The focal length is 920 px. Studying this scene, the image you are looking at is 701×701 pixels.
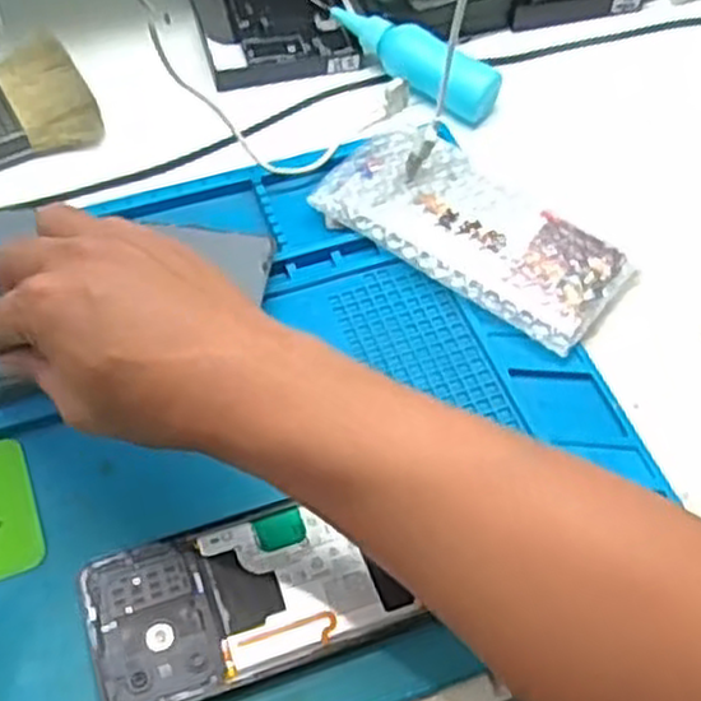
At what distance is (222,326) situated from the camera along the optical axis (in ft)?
1.186

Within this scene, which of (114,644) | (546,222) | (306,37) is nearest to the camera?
(114,644)

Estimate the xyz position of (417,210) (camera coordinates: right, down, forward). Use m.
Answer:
(0.038, -0.080, 0.531)

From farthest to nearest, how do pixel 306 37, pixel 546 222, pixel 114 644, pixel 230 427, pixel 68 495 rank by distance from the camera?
pixel 306 37 → pixel 546 222 → pixel 68 495 → pixel 114 644 → pixel 230 427

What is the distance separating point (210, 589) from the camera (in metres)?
0.407

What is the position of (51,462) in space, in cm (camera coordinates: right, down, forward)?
(-14.6, 5.4, 44.6)

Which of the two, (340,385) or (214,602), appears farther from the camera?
(214,602)

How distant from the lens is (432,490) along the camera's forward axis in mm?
327

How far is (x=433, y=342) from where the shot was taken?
1.637ft

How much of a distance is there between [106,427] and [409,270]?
0.216 meters

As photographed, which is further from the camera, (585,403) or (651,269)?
(651,269)

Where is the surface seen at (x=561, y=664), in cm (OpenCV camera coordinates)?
(7.1, 10.6, 31.1)

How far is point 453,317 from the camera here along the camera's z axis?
50.6 centimetres

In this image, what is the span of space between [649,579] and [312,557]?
16.3cm

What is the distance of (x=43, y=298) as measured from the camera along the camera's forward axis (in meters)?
0.352

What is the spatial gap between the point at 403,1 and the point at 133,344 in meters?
0.383

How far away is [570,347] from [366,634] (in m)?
0.187

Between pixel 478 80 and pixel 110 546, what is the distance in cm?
36.2

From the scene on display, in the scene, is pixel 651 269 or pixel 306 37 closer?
pixel 651 269

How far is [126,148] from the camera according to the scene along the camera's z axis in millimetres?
574

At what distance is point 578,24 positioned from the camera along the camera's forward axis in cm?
67.0

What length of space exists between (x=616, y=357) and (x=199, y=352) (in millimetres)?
249

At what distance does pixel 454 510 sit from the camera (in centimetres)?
32.4
